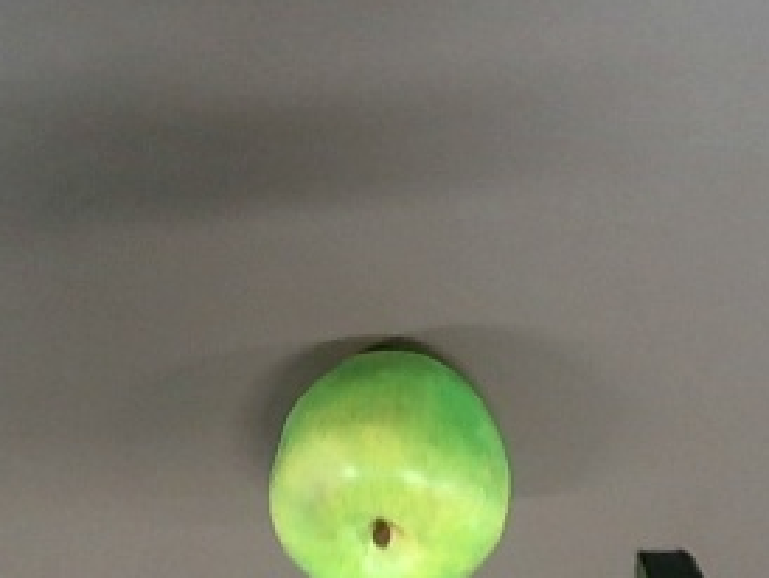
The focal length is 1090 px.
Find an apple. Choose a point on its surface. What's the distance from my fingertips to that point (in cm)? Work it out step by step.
Where the fingertips would meet: pixel (316, 573), depth ≈ 16.4 cm
Apple: pixel (391, 484), depth ≈ 34.2 cm
Forward = object depth - fingertip depth = 34.2 - 16.4 = 17.8 cm
Right of the fingertips ≈ 1.2 cm
Down from the fingertips ≈ 3.7 cm
Straight-line distance = sqrt(forward^2 + right^2 + down^2) = sqrt(17.8^2 + 1.2^2 + 3.7^2) = 18.2 cm
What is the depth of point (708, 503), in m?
0.425
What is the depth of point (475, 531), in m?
0.348
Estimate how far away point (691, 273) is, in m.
0.376
